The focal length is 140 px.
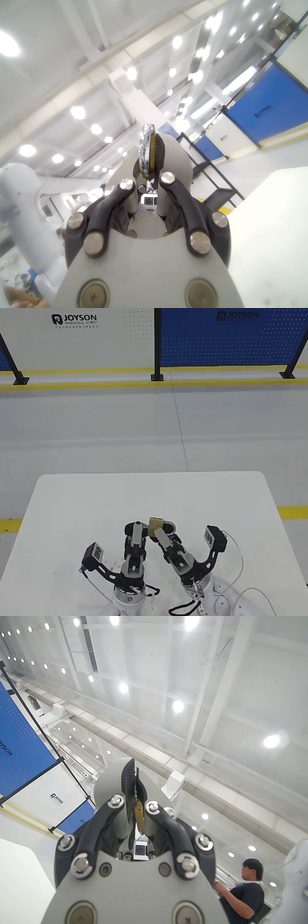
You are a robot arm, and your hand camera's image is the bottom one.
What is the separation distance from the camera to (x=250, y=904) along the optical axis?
936 millimetres

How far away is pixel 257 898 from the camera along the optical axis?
96.9 cm

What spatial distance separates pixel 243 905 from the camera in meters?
0.91

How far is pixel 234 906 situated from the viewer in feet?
3.03
